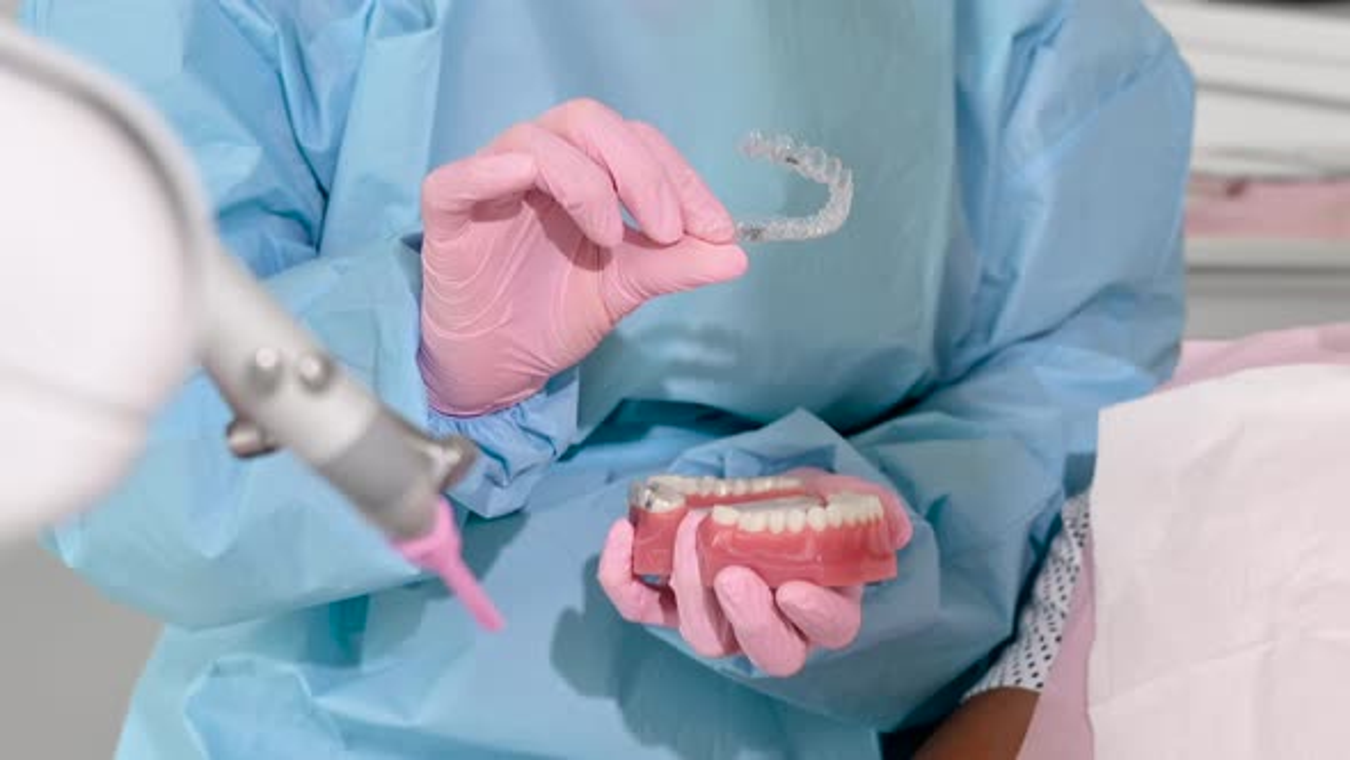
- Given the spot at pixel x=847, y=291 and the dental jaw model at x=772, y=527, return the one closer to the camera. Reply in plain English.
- Of the dental jaw model at x=772, y=527 and the spot at pixel x=847, y=291, the one nearer the lens is the dental jaw model at x=772, y=527.
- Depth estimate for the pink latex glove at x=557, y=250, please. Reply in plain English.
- The estimated depth of the pink latex glove at x=557, y=250 from the camera is 84 cm.
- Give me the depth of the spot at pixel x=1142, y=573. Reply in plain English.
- In this image, the depth of the spot at pixel x=1142, y=573 is roughly 89 cm.
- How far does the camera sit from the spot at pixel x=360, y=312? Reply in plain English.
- The distance between the lens and the spot at pixel x=360, y=312 is 84 cm.
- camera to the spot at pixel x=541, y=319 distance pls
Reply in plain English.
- From the viewpoint of this photo, the spot at pixel x=541, y=319 is 84 cm away.
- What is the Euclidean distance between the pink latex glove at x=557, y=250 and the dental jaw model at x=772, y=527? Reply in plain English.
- The pink latex glove at x=557, y=250 and the dental jaw model at x=772, y=527 are 13 cm apart.
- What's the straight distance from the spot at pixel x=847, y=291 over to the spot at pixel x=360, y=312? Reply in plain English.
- Taking depth into account, the spot at pixel x=847, y=291 and the spot at pixel x=360, y=312 are 22 cm apart.
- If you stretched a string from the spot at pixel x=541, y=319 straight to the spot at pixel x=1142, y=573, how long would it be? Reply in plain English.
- The spot at pixel x=1142, y=573 lies at a distance from the spot at pixel x=541, y=319 of about 25 cm.
